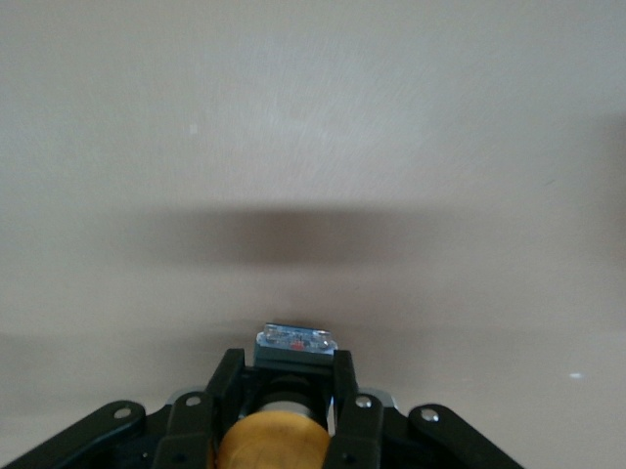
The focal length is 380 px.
Pixel x=222, y=416 to pixel x=341, y=109, how far?
(A) 5.5 inches
(B) 2.5 inches
-> (A)
Pixel x=472, y=347 to pixel x=253, y=273, how far?
(A) 4.8 inches
(B) 7.3 inches
-> (A)
Pixel x=149, y=406 to pixel x=72, y=163, how far?
(A) 47.1 inches
(B) 5.2 inches
(C) 10.8 inches
(D) 22.6 inches
-> (B)
Pixel x=72, y=163 is how far from the camera?
(A) 7.2 inches
(B) 4.4 inches
(C) 2.7 inches
-> (A)
Please verify whether the lens is less than 11 inches from pixel x=149, y=406.
(A) No
(B) Yes
-> (B)
Of pixel x=472, y=347 and pixel x=222, y=416, which is a longer way from the camera?
(A) pixel x=472, y=347
(B) pixel x=222, y=416
-> (A)
